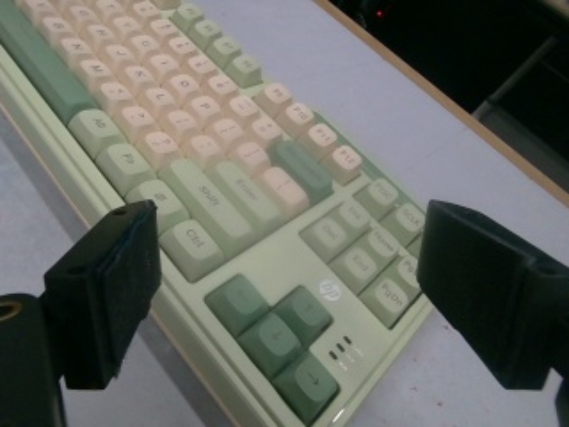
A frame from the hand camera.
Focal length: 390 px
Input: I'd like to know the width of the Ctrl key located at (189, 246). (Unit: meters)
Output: 0.023
